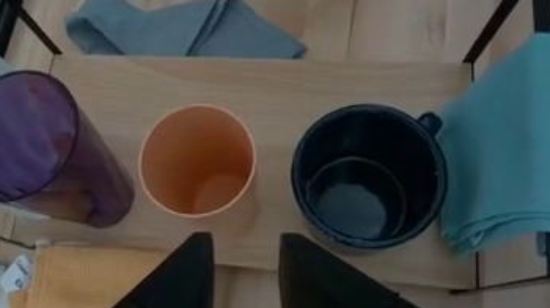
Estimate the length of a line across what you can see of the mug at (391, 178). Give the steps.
Physical span ≈ 10.1 cm
Edges: (291, 178), (447, 178)
Span in pixels = 447 - 291 = 156 px
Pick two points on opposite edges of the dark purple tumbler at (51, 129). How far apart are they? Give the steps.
Physical span ≈ 8.4 cm
Edges: (30, 210), (63, 85)
Span in pixels = sqrt((63 - 30)^2 + (210 - 85)^2) = 129 px
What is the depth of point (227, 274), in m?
0.471
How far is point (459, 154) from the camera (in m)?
0.370
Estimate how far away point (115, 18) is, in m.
0.565
